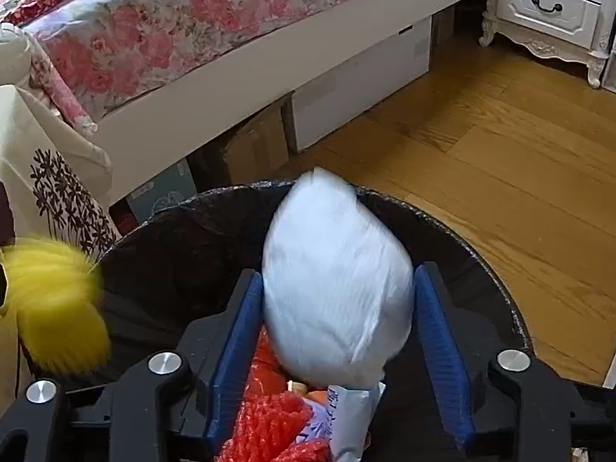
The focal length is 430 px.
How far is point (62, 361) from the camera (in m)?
0.162
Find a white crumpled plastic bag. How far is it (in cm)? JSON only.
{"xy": [335, 284], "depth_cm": 10.2}
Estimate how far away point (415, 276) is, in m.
0.113
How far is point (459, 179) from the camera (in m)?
1.123
